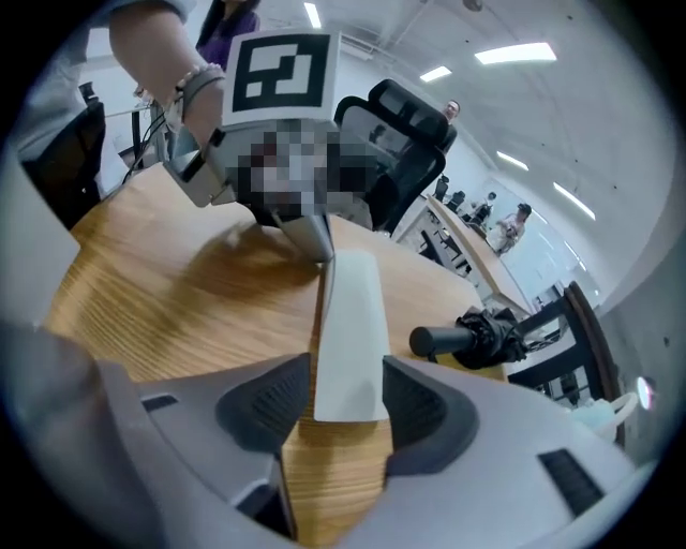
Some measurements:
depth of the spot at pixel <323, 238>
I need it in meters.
Somewhere near 0.144 meters.
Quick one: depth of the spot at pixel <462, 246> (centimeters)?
It's about 83.4 centimeters away.
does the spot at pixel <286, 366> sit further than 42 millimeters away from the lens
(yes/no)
yes
